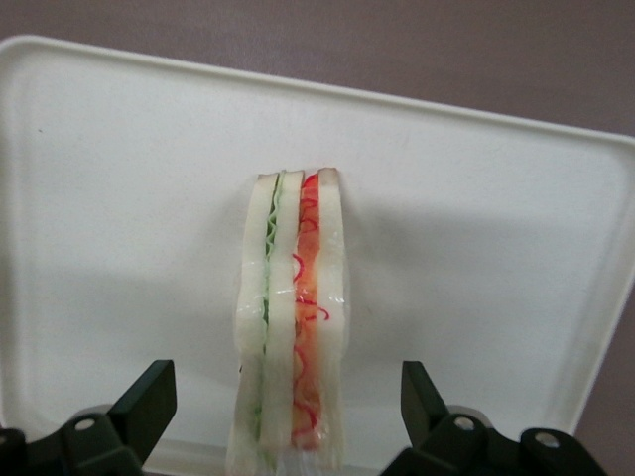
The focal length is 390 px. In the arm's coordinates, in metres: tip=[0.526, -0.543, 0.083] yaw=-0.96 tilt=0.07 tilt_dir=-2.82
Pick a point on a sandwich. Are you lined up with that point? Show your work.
Sandwich: pixel (294, 327)
Spot straight below the gripper: (291, 366)
Error right in the image ≈ 0.001 m
Error up in the image ≈ 0.013 m
Image right, in the arm's axes = (cos(yaw), sin(yaw)) = (cos(-0.96), sin(-0.96)) = (0.574, -0.819)
Image up, in the arm's axes = (-sin(yaw), cos(yaw)) = (0.819, 0.574)
Move = error right × image right + error up × image up = 0.001 × (0.574, -0.819) + 0.013 × (0.819, 0.574) = (0.011, 0.007) m
New position = tip + move = (0.526, -0.543) + (0.011, 0.007) = (0.537, -0.536) m
Distance to move = √(0.011² + 0.007²) = 0.013 m
Lined up (within 0.02 m)? 0.013 < 0.02, so yes
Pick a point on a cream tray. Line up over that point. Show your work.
Cream tray: pixel (466, 238)
Spot straight below the gripper: (291, 366)
Error right in the image ≈ 0.100 m
Error up in the image ≈ 0.038 m
Image right, in the arm's axes = (cos(yaw), sin(yaw)) = (cos(-0.96), sin(-0.96)) = (0.574, -0.819)
Image up, in the arm's axes = (-sin(yaw), cos(yaw)) = (0.819, 0.574)
Move = error right × image right + error up × image up = 0.100 × (0.574, -0.819) + 0.038 × (0.819, 0.574) = (0.089, -0.060) m
New position = tip + move = (0.526, -0.543) + (0.089, -0.060) = (0.615, -0.603) m
Distance to move = √(0.089² + (-0.060)²) = 0.107 m
Already lined up (within 0.02 m)? 0.107 ≥ 0.02, so no
